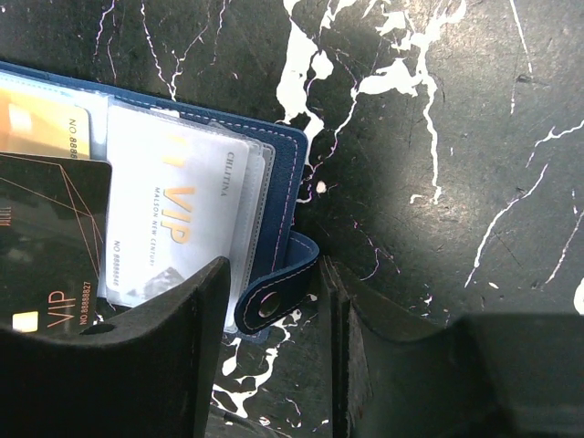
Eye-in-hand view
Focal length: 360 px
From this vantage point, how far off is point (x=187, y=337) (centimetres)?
The depth is 8.6 cm.
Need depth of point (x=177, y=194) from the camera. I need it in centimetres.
About 13.8 cm from the camera.
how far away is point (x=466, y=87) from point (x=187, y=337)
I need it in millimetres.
113 mm
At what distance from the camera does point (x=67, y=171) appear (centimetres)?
The depth is 13.0 cm.
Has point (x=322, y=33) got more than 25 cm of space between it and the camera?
no
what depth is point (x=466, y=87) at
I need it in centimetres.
Estimated at 11.6 cm.
